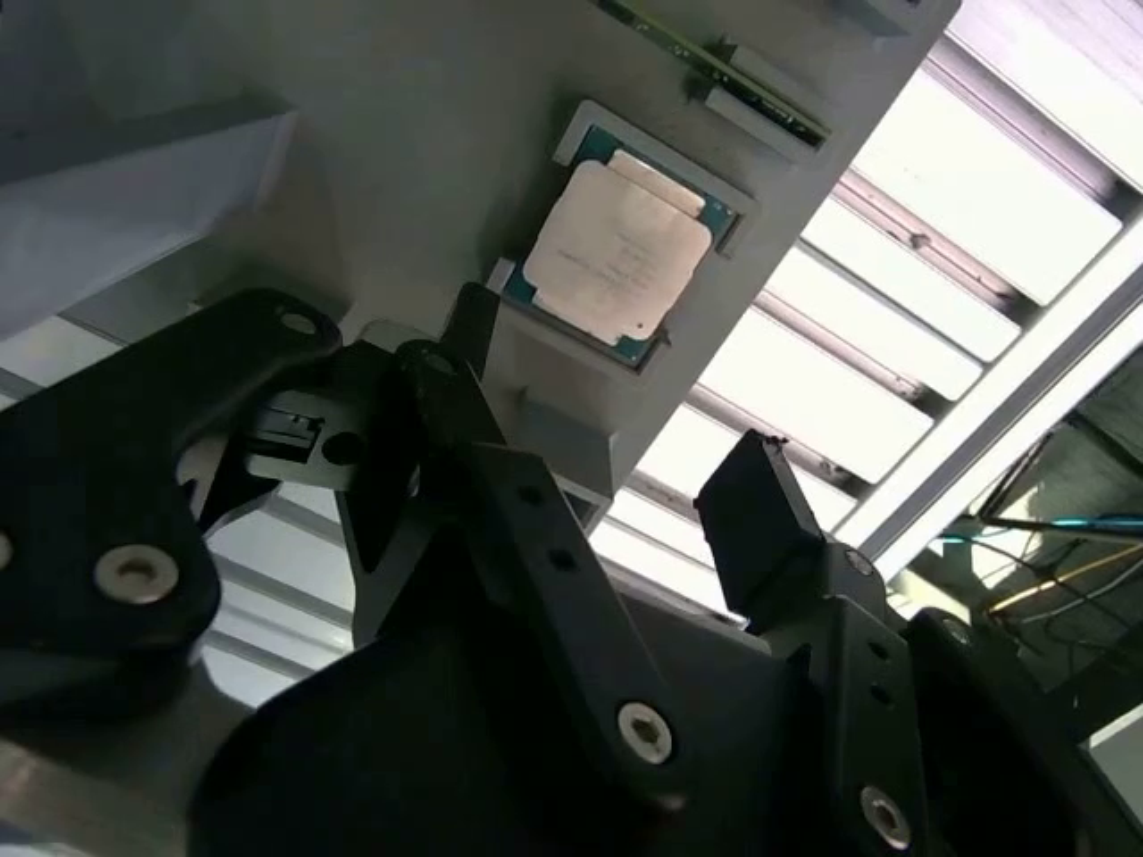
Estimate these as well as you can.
Grasp planning: width of the chip?
a) 0.07 m
b) 0.04 m
c) 0.03 m
d) 0.10 m
-> b) 0.04 m
